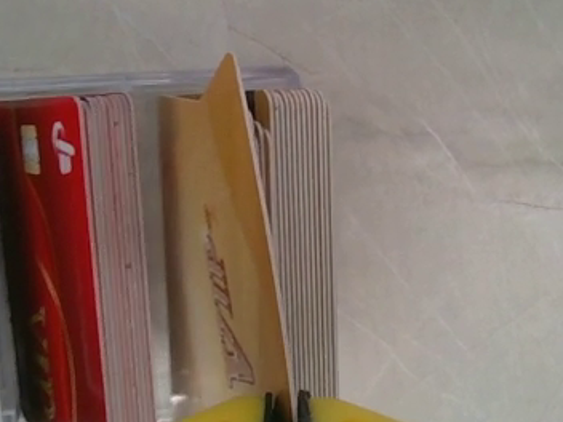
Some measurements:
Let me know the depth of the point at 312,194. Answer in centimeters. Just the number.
10.8
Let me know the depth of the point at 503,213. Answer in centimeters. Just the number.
19.2
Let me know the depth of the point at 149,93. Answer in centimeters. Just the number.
17.7
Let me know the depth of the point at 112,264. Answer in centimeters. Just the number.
12.4
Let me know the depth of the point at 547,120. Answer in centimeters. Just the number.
18.8
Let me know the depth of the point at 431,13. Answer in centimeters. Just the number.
18.1
